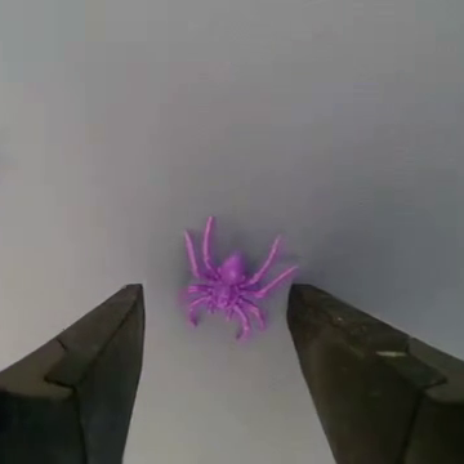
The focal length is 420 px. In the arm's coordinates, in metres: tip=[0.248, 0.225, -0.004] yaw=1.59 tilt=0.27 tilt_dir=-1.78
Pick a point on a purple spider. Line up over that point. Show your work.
Purple spider: at (230, 290)
Spot straight below the gripper: (227, 303)
Gap right in the image ≈ 0.001 m
Gap up in the image ≈ 0.004 m
Image right, in the arm's axes = (cos(yaw), sin(yaw)) = (cos(1.59), sin(1.59)) = (-0.019, 1.000)
Image up, in the arm's axes = (-sin(yaw), cos(yaw)) = (-1.000, -0.019)
Move = gap right · image right + gap up · image up = 0.001 · (-0.019, 1.000) + 0.004 · (-1.000, -0.019) = (-0.004, 0.001) m
New position = tip + move = (0.248, 0.225) + (-0.004, 0.001) = (0.244, 0.226) m
Length of the move = √((-0.004)² + 0.001²) = 0.004 m
Lined up already (within 0.02 m)? 0.004 < 0.02, so yes
